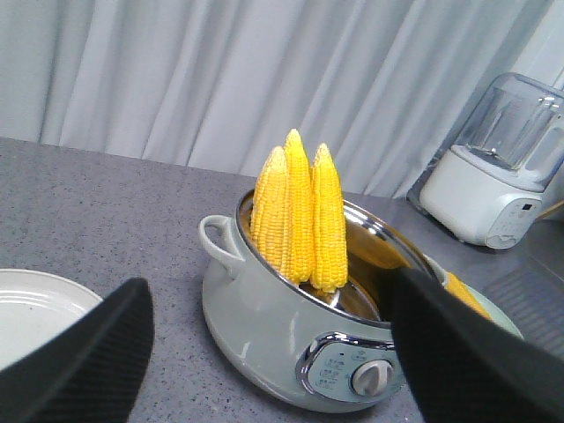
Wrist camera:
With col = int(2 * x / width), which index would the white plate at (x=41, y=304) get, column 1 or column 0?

column 0

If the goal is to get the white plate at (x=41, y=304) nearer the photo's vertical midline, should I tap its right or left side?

left

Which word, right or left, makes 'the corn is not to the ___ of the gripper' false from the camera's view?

right

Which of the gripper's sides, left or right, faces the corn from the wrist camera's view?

right

